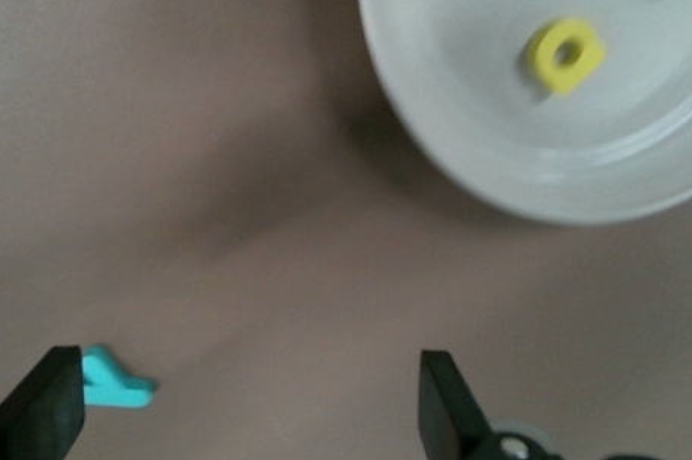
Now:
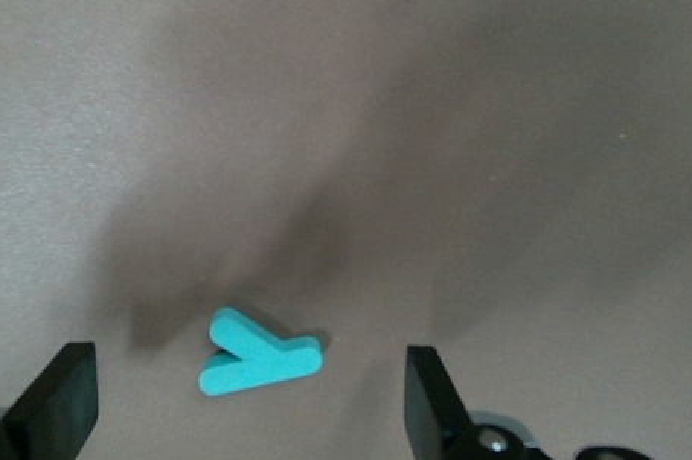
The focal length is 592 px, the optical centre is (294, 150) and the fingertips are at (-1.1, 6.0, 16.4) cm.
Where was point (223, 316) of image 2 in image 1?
[93, 354]
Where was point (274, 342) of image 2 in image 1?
[120, 380]
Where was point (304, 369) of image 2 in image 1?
[135, 402]
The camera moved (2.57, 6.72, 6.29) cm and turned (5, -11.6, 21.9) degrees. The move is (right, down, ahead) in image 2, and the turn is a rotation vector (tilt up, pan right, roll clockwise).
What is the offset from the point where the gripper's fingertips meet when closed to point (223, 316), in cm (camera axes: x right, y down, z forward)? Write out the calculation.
Same point in image 1: (93, 354)
Lens distortion: small
Corrected for the turn = (93, 354) rotated by (-5, 11.6, -21.9) degrees = (311, 444)
Disparity in y = 444 - 316 = 128 px
Pixels from centre = 444 - 150 = 294 px
Depth = (focal length · move down - pixels from centre · move ahead) / disparity = (592 · 6.72 - 294 · 6.29) / 128 = (3978.24 - 1849.26) / 128 = 2128.98 / 128 = 16.6 cm
Right of the camera = (x - centre x) · depth / focal length = (223 - 294) · 16.6 / 592 = -2.0 cm
Down from the camera = (y - centre y) · depth / focal length = (316 - 150) · 16.6 / 592 = 4.7 cm
From the fingertips = (right, down, depth) - fingertips = (-2.0, 4.7, 16.6) - (-1.1, 6.0, 16.4) = (-0.9, -1.3, 0.2) cm
Between the fingers? maybe
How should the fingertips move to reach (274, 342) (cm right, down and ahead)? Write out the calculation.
Same point in image 1: (120, 380)
Lens distortion: small
Corrected for the turn = (120, 380) rotated by (-5, 11.6, -21.9) degrees = (346, 462)
Disparity in y = 462 - 342 = 120 px
Pixels from centre = 462 - 150 = 312 px
Depth = (focal length · move down - pixels from centre · move ahead) / disparity = (592 · 6.72 - 312 · 6.29) / 120 = (3978.24 - 1962.48) / 120 = 2015.76 / 120 = 16.8 cm
Right of the camera = (x - centre x) · depth / focal length = (274 - 294) · 16.8 / 592 = -0.6 cm
Down from the camera = (y - centre y) · depth / focal length = (342 - 150) · 16.8 / 592 = 5.4 cm
From the fingertips = (right, down, depth) - fingertips = (-0.6, 5.4, 16.8) - (-1.1, 6.0, 16.4) = (0.5, -0.6, 0.4) cm
Between the fingers? yes
